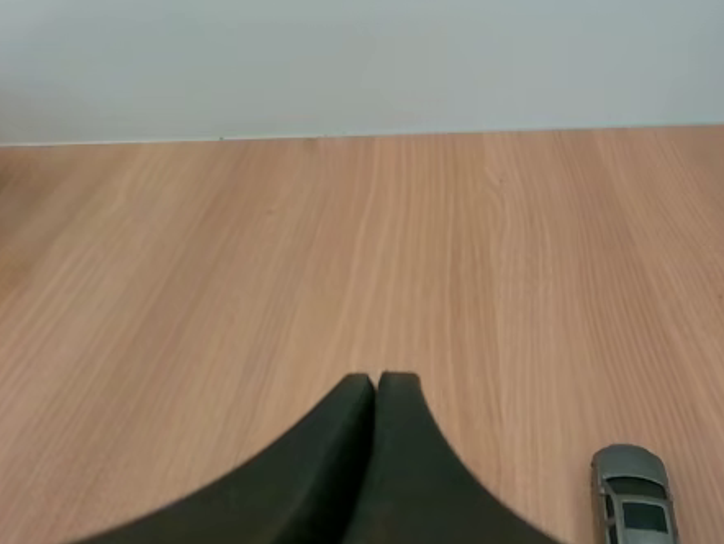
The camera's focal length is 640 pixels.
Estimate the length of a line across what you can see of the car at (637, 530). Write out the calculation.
Real size ≈ 2.4 cm
Edge pixels: (603, 536), (675, 524)
Size in pixels = √((675 - 603)² + (536 - 524)²) = 73 px
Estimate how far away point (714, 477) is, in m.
0.240
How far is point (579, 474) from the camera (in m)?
0.243
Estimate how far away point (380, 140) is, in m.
0.478
